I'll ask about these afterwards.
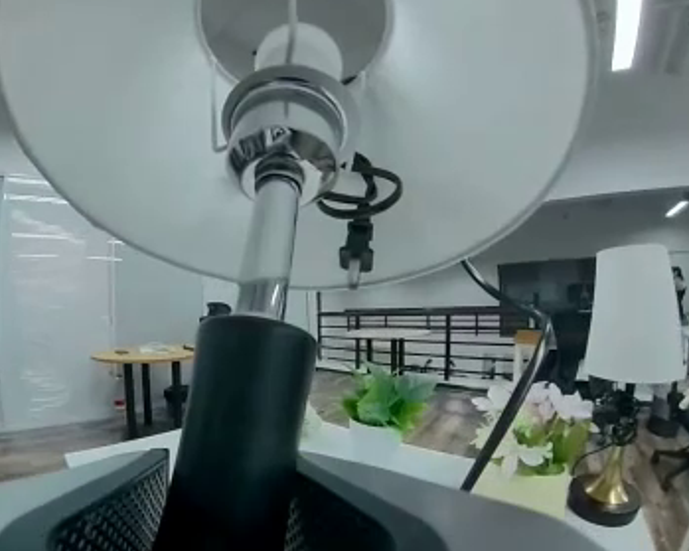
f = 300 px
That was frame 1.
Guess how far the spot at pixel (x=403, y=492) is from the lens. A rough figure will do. 7 cm.
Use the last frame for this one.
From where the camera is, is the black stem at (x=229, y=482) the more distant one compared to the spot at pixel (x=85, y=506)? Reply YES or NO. YES
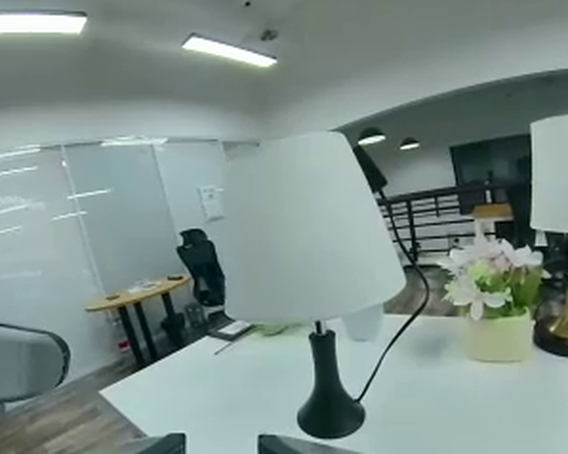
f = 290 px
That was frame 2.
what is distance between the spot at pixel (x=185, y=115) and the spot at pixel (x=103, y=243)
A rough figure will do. Close to 212 cm.
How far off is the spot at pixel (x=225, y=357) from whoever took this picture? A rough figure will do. The depth is 60 cm.
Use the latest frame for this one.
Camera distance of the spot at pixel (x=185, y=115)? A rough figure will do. 381 cm, roughly.
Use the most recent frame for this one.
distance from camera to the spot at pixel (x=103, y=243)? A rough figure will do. Close to 264 cm.
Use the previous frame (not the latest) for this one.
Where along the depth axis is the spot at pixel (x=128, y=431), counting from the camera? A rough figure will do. Looks like 172 cm.
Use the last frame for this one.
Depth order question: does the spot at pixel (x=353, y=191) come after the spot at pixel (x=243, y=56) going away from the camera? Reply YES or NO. NO
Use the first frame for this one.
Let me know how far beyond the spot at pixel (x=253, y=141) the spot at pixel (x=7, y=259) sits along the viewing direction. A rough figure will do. The spot at pixel (x=7, y=259) is farther by 131 cm.
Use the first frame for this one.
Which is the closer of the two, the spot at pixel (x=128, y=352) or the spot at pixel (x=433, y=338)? The spot at pixel (x=128, y=352) is closer.
